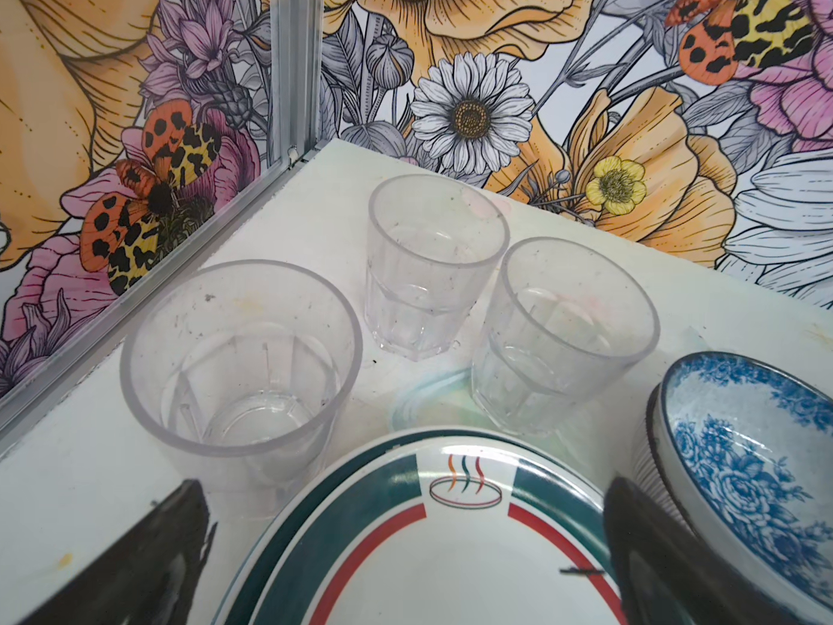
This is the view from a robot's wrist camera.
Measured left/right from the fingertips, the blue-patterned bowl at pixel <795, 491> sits 20.6 cm to the right.
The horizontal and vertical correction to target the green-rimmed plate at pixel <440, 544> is 1.5 cm to the right and 8.7 cm down.
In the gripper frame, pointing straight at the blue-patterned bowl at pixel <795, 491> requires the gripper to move down.
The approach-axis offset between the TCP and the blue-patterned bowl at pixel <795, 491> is 7.8 cm.
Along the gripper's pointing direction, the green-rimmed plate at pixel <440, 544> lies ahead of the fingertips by 4.5 cm.
